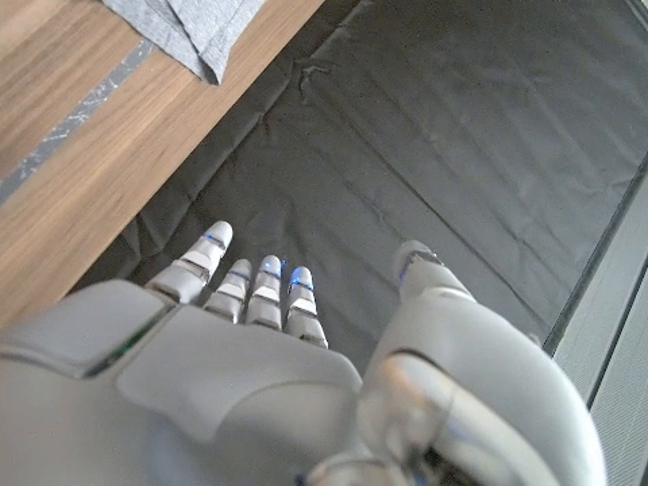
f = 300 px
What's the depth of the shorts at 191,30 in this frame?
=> Approximately 264 mm
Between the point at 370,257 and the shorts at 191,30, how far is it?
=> Approximately 438 mm
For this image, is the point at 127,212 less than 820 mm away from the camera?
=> Yes
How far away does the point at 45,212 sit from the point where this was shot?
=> Approximately 250 mm
